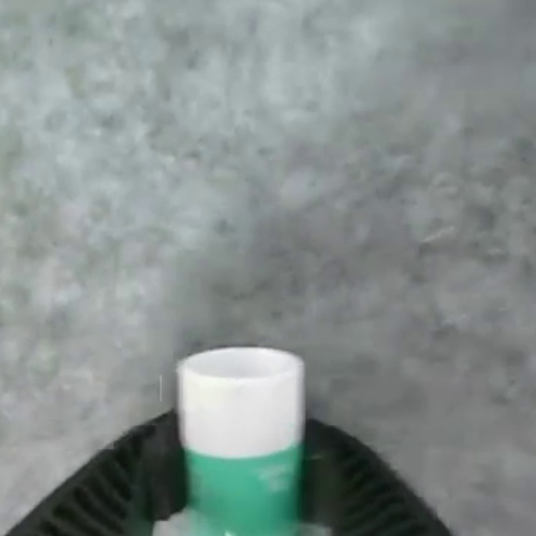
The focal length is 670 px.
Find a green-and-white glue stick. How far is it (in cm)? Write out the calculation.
Pixel: (240, 397)
Endpoints: (190, 518), (298, 518)
Apparent span = 298 − 190 = 108 px
Actual span ≈ 1.8 cm
Distance = focal length × actual span ÷ apparent span = 670 × 1.8 ÷ 108 = 11.2 cm
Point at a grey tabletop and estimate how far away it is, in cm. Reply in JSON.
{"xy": [3, 150], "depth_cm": 11.4}
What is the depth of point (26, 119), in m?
0.113
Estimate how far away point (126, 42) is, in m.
0.111
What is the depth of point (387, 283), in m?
0.119
